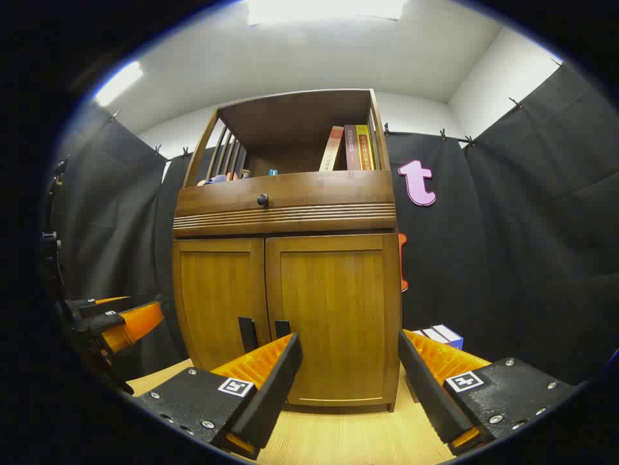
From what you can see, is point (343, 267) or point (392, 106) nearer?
point (343, 267)

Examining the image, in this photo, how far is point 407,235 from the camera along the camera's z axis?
87.2 cm

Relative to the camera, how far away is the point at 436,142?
973mm

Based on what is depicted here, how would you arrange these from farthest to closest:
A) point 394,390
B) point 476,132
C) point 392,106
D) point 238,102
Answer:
point 392,106 → point 476,132 → point 238,102 → point 394,390

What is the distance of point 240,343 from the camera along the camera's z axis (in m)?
0.417

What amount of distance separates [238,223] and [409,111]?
6.461 feet

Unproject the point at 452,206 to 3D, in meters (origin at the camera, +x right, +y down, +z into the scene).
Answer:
(0.720, -0.159, 0.861)

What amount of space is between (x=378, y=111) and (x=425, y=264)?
753 mm

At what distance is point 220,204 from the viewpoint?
48.0 centimetres

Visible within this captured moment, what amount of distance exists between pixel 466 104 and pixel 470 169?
115.7 centimetres

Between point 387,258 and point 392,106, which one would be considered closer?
point 387,258

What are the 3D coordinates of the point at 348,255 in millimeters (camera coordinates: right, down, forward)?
(79, 53, 412)

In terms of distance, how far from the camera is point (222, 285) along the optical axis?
44.8cm

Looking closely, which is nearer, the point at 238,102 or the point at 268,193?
the point at 268,193

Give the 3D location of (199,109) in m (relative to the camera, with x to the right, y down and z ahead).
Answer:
(-1.430, -1.686, 1.833)

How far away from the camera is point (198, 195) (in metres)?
0.498

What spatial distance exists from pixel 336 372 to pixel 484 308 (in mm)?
884

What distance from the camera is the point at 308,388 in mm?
371

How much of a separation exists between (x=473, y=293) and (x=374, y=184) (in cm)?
85.2

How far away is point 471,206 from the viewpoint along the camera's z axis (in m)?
0.835

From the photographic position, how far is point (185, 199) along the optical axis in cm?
50.3

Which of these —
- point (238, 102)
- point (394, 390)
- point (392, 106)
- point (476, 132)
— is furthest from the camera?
point (392, 106)

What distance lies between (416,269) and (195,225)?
2.902 ft
